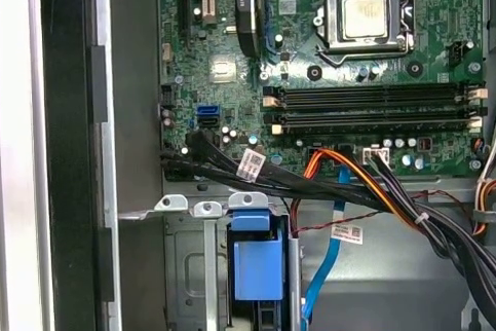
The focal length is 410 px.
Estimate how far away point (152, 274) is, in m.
0.296
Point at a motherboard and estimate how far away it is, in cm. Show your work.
Position in the image: (292, 57)
Opposite edges: (161, 67), (484, 67)
Apparent size = 484 - 161 = 323 px
Physical size ≈ 24.6 cm
Depth = focal length * physical size / apparent size = 410 * 24.6 / 323 = 31.2 cm
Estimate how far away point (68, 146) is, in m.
0.167
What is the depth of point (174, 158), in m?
0.298
